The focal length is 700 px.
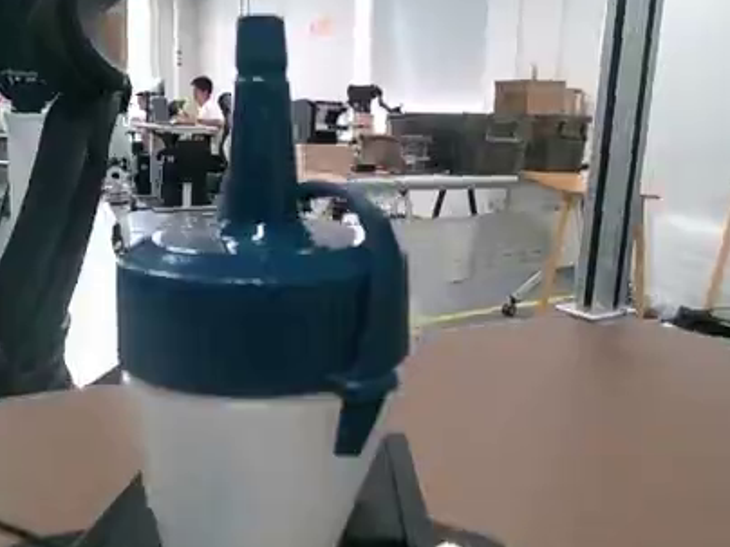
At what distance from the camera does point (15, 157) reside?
1.805 m

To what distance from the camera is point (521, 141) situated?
8.914ft

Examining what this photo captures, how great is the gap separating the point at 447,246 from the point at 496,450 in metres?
2.217

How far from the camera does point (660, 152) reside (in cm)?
354.9

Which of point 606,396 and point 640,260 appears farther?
point 640,260

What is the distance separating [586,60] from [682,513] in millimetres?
4247

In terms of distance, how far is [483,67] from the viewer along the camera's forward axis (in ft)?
15.719

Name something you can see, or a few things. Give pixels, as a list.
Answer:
- blue cap [253,313]

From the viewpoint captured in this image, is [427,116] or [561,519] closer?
[561,519]

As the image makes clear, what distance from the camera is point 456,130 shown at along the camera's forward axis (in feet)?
8.455

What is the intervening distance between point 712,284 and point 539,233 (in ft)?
3.079

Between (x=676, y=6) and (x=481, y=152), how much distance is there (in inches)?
62.82

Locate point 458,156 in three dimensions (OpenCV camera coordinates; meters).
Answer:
(0.341, -0.437, 2.603)

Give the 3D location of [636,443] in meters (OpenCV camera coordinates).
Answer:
(0.164, 0.102, 0.435)

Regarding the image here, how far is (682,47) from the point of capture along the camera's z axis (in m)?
3.415

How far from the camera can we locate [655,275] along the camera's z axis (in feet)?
11.458

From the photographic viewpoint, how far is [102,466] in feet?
1.202

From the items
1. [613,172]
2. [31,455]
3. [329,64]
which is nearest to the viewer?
[31,455]
